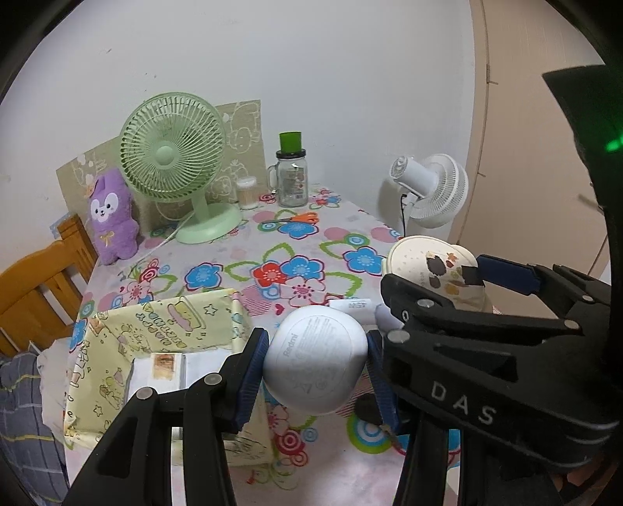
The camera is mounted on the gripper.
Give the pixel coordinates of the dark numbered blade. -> No dark numbered blade in view, so I can't say.
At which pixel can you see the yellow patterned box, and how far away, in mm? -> (163, 323), 222 mm
